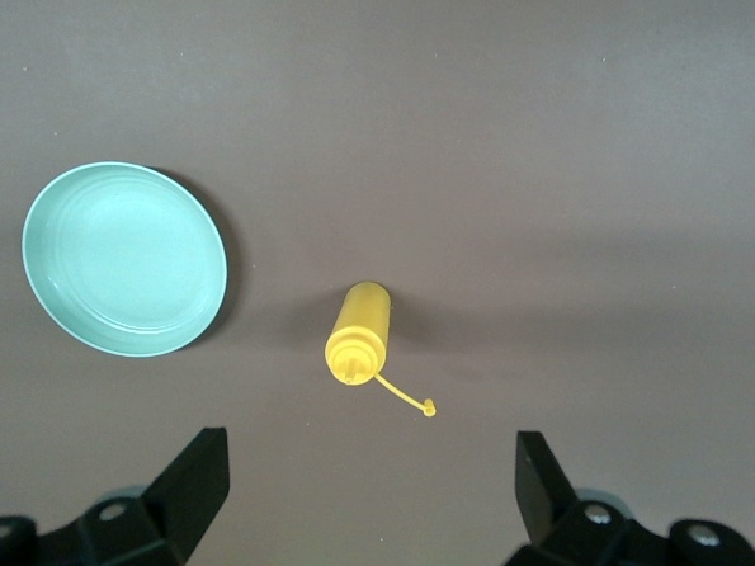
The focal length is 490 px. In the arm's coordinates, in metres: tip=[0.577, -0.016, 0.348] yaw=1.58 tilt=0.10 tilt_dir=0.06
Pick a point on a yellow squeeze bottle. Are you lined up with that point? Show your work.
Yellow squeeze bottle: at (357, 344)
Spot straight below the gripper: (393, 247)
Error right in the image ≈ -0.025 m
Error up in the image ≈ -0.044 m
Image right, in the arm's axes = (cos(yaw), sin(yaw)) = (cos(1.58), sin(1.58)) = (-0.009, 1.000)
Image up, in the arm's axes = (-sin(yaw), cos(yaw)) = (-1.000, -0.009)
Move = error right × image right + error up × image up = -0.025 × (-0.009, 1.000) + (-0.044) × (-1.000, -0.009) = (0.044, -0.025) m
New position = tip + move = (0.577, -0.016) + (0.044, -0.025) = (0.621, -0.041) m
Distance to move = √(0.044² + (-0.025)²) = 0.051 m
Lined up (within 0.02 m)? 0.051 ≥ 0.02, so no
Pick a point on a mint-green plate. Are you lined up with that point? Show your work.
Mint-green plate: at (124, 255)
Spot straight below the gripper: (393, 247)
Error right in the image ≈ -0.275 m
Error up in the image ≈ -0.004 m
Image right, in the arm's axes = (cos(yaw), sin(yaw)) = (cos(1.58), sin(1.58)) = (-0.009, 1.000)
Image up, in the arm's axes = (-sin(yaw), cos(yaw)) = (-1.000, -0.009)
Move = error right × image right + error up × image up = -0.275 × (-0.009, 1.000) + (-0.004) × (-1.000, -0.009) = (0.006, -0.275) m
New position = tip + move = (0.577, -0.016) + (0.006, -0.275) = (0.583, -0.291) m
Distance to move = √(0.006² + (-0.275)²) = 0.275 m
Lined up (within 0.02 m)? 0.275 ≥ 0.02, so no
